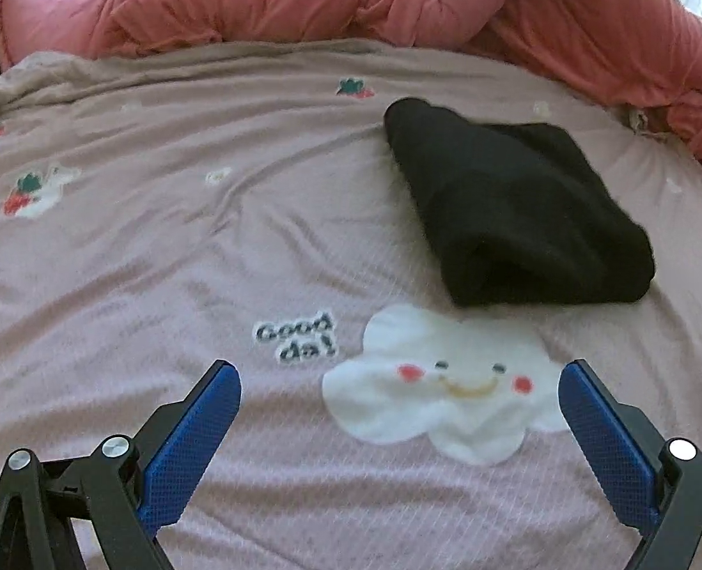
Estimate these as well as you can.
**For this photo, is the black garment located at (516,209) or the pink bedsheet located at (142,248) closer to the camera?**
black garment

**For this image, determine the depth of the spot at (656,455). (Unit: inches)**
2.2

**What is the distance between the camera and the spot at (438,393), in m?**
0.203

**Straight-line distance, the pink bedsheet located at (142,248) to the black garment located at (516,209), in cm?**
27.4

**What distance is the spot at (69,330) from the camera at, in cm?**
20.9

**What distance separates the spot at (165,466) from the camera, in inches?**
2.8

